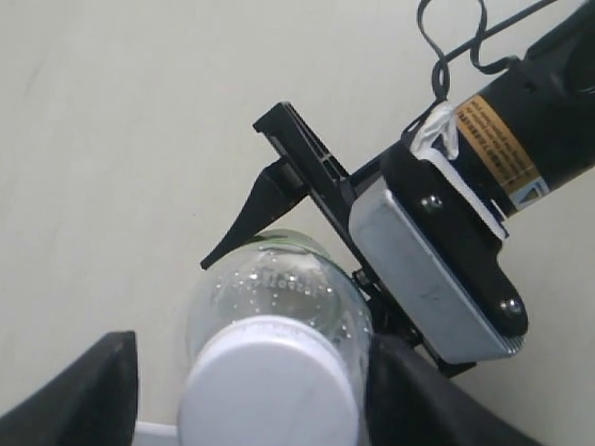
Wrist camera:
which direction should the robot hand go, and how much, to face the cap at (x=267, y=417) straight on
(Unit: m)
That's 0.002 metres to the right and 0.009 metres down.
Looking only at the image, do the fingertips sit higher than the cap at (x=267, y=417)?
Yes.
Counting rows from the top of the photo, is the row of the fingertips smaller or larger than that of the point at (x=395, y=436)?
The row number is smaller for the fingertips.
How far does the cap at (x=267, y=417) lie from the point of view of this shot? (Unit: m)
Maybe 0.119 metres.
